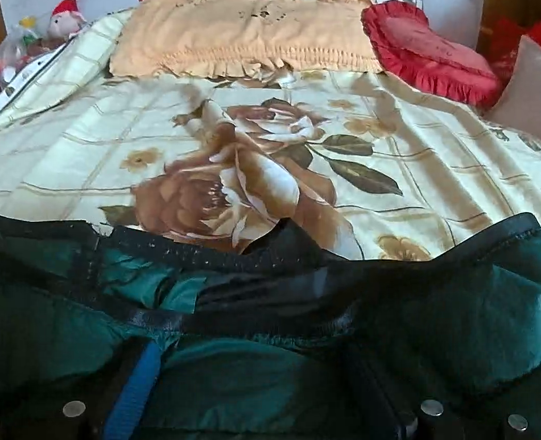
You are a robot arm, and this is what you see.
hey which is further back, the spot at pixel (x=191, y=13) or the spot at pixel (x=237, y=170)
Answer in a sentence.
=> The spot at pixel (x=191, y=13), it's more distant.
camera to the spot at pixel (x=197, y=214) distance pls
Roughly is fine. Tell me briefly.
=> Looks like 237 mm.
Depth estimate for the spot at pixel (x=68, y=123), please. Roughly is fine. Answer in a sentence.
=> I'd say 405 mm.
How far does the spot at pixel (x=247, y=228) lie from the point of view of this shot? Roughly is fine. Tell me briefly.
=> About 224 mm from the camera.
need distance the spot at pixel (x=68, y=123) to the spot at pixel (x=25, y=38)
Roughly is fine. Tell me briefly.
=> Estimated: 752 mm.
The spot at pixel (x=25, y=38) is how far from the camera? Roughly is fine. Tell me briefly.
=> 701 mm from the camera.
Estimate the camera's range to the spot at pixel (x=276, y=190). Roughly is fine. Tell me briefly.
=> 235 mm or so.
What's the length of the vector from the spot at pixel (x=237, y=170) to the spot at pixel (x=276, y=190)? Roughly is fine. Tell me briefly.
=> Looks like 52 mm.
